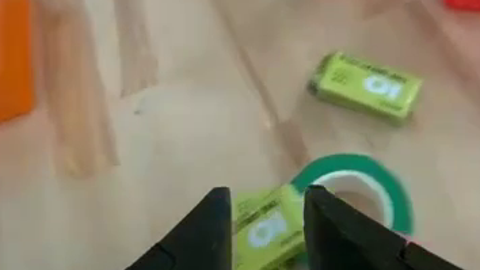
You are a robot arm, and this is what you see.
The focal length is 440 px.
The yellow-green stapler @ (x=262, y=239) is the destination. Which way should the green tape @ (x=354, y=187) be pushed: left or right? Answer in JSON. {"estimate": "left"}
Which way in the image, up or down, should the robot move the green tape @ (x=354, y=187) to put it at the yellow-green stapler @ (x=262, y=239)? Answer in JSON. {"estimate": "down"}
